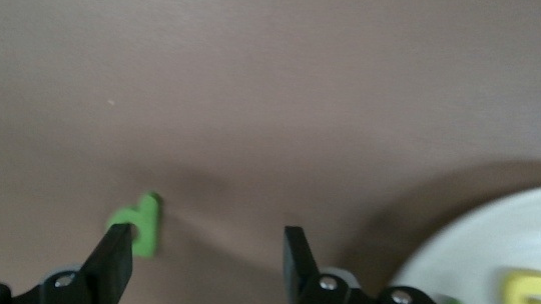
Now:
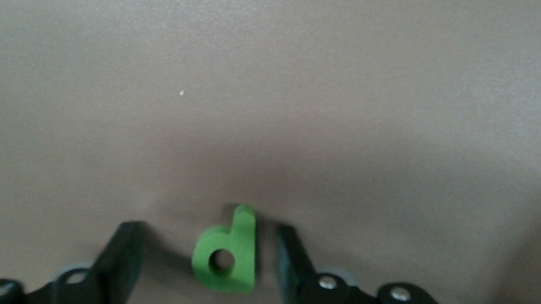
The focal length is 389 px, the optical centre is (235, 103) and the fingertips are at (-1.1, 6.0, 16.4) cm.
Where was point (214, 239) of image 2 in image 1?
[125, 215]
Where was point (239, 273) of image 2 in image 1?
[142, 241]
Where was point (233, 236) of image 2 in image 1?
[140, 213]
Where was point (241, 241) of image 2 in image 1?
[145, 217]
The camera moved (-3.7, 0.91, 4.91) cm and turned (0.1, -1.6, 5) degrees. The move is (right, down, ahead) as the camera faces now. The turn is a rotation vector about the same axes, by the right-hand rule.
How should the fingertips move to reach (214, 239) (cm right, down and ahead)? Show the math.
Same point in image 1: (125, 215)
Lens distortion: small
Without the rotation = (125, 215) rotated by (-0.1, 1.6, -5) degrees = (147, 224)
Parallax in x = 147 - 214 = -67 px
Pixels from centre = 147 - 235 = -88 px
Depth = (focal length · move right - pixels from centre · move ahead) / parallax = (389 · (-3.7) - (-88) · 4.91) / (-67) = (-1439.3 - (-432.08)) / (-67) = -1007.22 / (-67) = 15.0 cm
Right of the camera = (x - centre x) · depth / focal length = (214 - 235) · 15.0 / 389 = -0.8 cm
Down from the camera = (y - centre y) · depth / focal length = (239 - 103) · 15.0 / 389 = 5.2 cm
Offset = (right, down, depth) - fingertips = (-0.8, 5.2, 15.0) - (-1.1, 6.0, 16.4) = (0.3, -0.8, -1.4) cm
Between the fingers? yes
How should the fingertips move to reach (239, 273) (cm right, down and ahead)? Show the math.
Same point in image 1: (142, 241)
Lens distortion: small
Without the rotation = (142, 241) rotated by (-0.1, 1.6, -5) degrees = (166, 248)
Parallax in x = 166 - 239 = -73 px
Pixels from centre = 166 - 235 = -69 px
Depth = (focal length · move right - pixels from centre · move ahead) / parallax = (389 · (-3.7) - (-69) · 4.91) / (-73) = (-1439.3 - (-338.79)) / (-73) = -1100.51 / (-73) = 15.1 cm
Right of the camera = (x - centre x) · depth / focal length = (239 - 235) · 15.1 / 389 = 0.2 cm
Down from the camera = (y - centre y) · depth / focal length = (273 - 103) · 15.1 / 389 = 6.6 cm
Offset = (right, down, depth) - fingertips = (0.2, 6.6, 15.1) - (-1.1, 6.0, 16.4) = (1.3, 0.6, -1.3) cm
Between the fingers? yes
